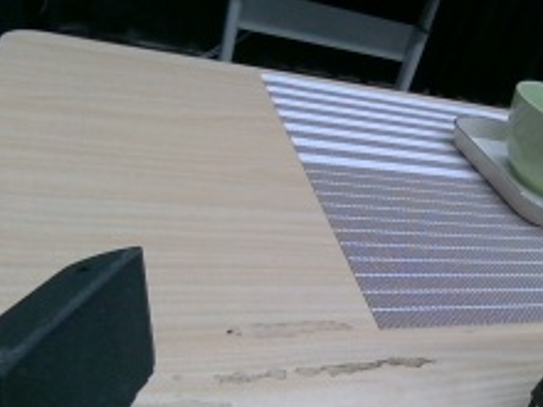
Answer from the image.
How far back is the point at 129,107 relative to the point at 272,307, as seen by the camera?
Answer:
about 13.1cm
Now find how far the point at 129,107 is from the point at 290,55.
Answer:
about 183.0cm
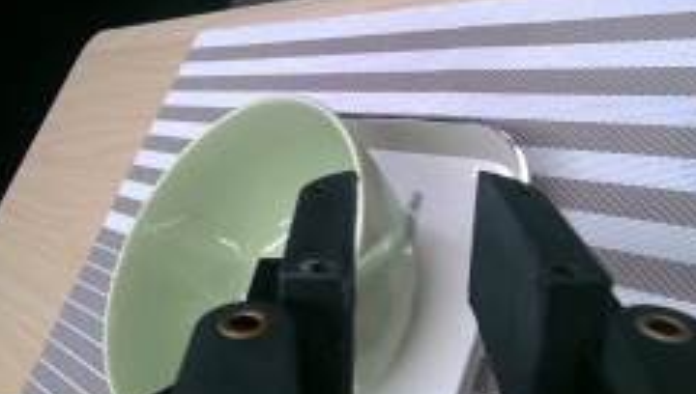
How far back is the point at 355,47 relative to the point at 506,94, as seen by the camera?
Answer:
about 7.3cm
Now find how far the point at 47,357 is from the point at 91,250.
Answer:
about 7.0cm
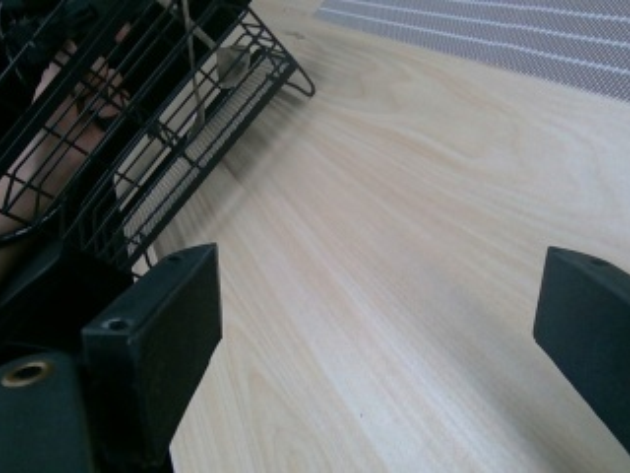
How far back is the point at 327,129 relative to the point at 491,107, as seen by the camera?
Answer:
about 8.6cm
Now find how far the point at 327,129 is from the point at 359,414.
Answer:
about 19.2cm
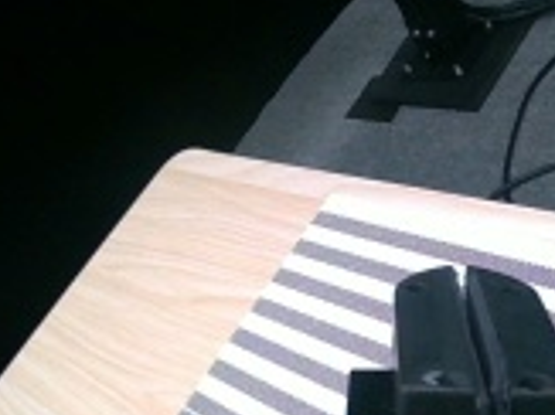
How far back is the point at 291,311 relative to the point at 539,253, as seen by the camera?
Answer:
about 7.5cm
Now find how far the point at 49,130 is from the point at 539,253.
Answer:
about 100.3cm
